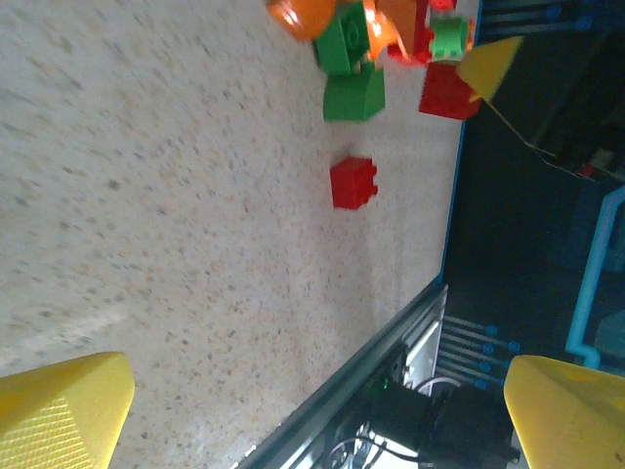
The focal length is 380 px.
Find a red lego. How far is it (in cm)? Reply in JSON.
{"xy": [353, 175], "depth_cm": 27.0}
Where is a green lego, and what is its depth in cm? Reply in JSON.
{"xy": [342, 44], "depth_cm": 21.9}
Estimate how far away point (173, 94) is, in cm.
15.9
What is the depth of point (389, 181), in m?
0.375
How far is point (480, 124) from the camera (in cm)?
61.1
